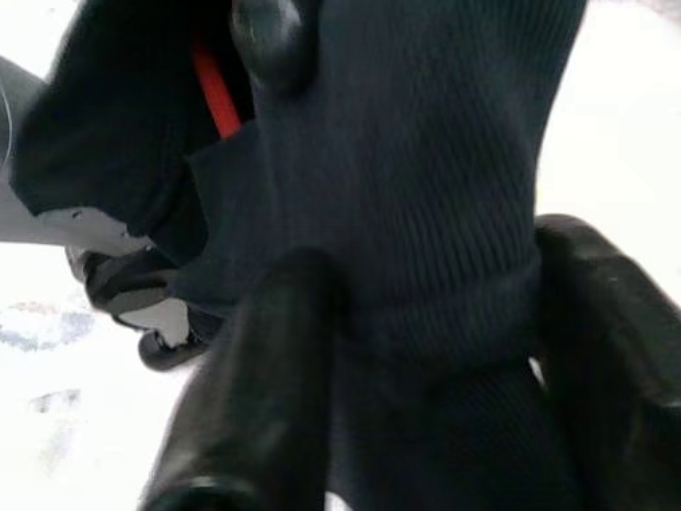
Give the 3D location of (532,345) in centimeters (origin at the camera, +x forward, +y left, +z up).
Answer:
(7.5, -2.7, -1.3)

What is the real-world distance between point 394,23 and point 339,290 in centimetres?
4.0

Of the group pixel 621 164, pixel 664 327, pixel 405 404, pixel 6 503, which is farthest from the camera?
pixel 621 164

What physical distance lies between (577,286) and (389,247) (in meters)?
0.03

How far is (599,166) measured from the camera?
0.85 m

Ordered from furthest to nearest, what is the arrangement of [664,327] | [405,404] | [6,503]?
[6,503] > [405,404] > [664,327]

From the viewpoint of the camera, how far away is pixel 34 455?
710 millimetres

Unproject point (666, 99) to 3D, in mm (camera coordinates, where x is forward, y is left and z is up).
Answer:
(888, -548, 261)

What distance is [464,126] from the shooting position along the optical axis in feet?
0.22

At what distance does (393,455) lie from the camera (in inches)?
3.35

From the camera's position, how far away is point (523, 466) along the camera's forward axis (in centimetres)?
7.2

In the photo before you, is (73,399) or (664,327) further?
(73,399)

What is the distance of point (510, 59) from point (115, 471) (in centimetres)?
76.2

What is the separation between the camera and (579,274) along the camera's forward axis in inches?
2.81

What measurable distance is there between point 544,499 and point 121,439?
742mm

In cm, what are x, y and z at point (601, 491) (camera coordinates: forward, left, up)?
(6.2, -3.1, -2.8)

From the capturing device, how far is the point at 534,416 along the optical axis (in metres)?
0.07

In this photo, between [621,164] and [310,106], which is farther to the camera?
[621,164]

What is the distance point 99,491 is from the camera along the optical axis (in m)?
0.69

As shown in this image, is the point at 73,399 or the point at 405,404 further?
the point at 73,399

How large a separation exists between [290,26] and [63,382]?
2.553 ft

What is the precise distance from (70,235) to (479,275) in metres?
0.29

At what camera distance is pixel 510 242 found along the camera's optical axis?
0.227 ft
